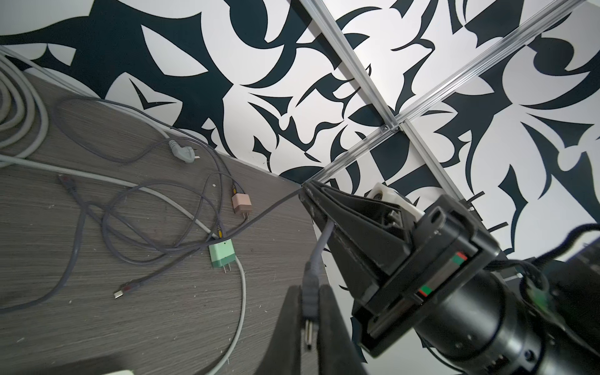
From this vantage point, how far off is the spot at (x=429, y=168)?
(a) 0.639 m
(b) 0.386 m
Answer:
(a) 0.639 m
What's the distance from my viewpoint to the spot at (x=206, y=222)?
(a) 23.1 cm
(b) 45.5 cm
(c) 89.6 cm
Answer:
(b) 45.5 cm
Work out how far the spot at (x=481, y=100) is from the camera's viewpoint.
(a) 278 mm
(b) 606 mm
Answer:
(b) 606 mm
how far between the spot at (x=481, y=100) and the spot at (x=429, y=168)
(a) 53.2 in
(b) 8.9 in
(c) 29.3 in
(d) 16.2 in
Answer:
(b) 8.9 in
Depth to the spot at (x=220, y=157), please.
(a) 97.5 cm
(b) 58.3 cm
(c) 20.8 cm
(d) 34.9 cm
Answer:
(b) 58.3 cm
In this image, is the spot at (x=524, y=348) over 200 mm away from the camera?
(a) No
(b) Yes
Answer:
(a) No
